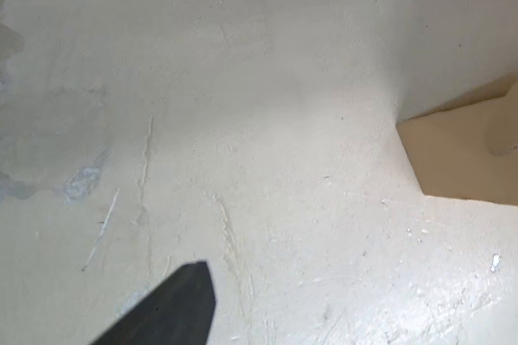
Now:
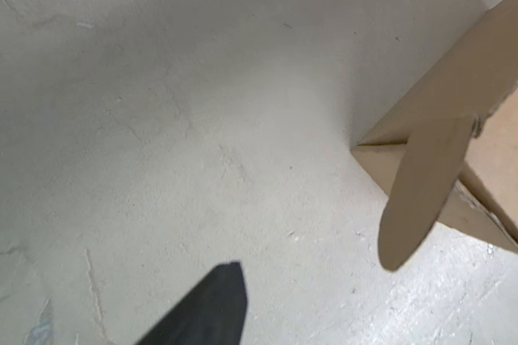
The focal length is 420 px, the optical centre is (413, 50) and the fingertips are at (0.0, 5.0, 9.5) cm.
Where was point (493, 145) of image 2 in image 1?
out of view
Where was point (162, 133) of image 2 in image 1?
[246, 44]
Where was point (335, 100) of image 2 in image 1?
[395, 76]
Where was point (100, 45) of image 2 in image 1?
out of view
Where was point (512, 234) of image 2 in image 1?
out of view
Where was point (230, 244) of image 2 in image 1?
[273, 163]
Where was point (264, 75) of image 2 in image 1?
[343, 30]
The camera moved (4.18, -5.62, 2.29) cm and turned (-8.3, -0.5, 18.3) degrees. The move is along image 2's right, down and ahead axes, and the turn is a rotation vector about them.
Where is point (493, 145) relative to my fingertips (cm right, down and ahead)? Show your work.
In image 1: out of view, so can't triangulate
Depth ≈ 14.7 cm
Right of the camera ≈ 2.8 cm
Down from the camera ≈ 3.1 cm
Offset = (right, down, depth) - fingertips = (2.8, 3.1, 14.7) - (0.0, 5.0, 9.5) = (2.8, -1.9, 5.2) cm
Between the fingers? no
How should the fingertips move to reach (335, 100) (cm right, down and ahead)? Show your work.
In image 1: (395, 76)
Lens distortion: small
Corrected for the turn = (395, 76) rotated by (8.3, 0.5, -18.3) degrees = (398, 20)
Disparity in y = 20 - 100 = -80 px
Pixels from centre = 20 - 50 = -30 px
Depth = (focal length · move down - pixels from centre · move ahead) / disparity = (420 · (-5.62) - (-30) · 2.29) / (-80) = (-2360.4 - (-68.7)) / (-80) = -2291.7 / (-80) = 28.6 cm
Right of the camera ≈ -5.3 cm
Down from the camera ≈ 3.2 cm
Offset = (right, down, depth) - fingertips = (-5.3, 3.2, 28.6) - (0.0, 5.0, 9.5) = (-5.3, -1.8, 19.1) cm
Between the fingers? no
